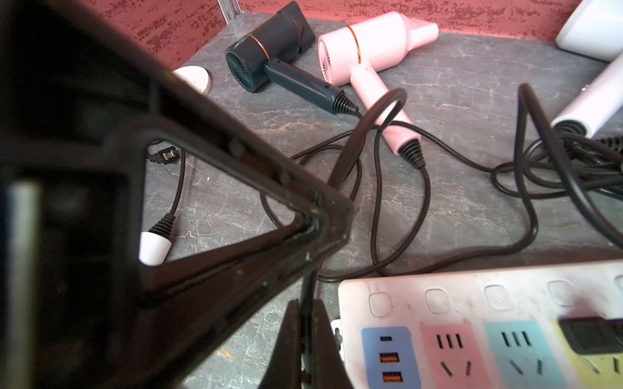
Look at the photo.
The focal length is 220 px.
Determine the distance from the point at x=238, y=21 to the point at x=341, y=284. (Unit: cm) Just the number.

59.0

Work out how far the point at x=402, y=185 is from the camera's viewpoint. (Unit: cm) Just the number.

24.4

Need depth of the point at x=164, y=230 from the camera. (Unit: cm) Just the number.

24.9

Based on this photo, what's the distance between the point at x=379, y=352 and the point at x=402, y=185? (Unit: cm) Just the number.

15.4

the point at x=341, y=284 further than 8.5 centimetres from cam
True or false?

true

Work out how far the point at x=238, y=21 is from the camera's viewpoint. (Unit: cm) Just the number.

51.6

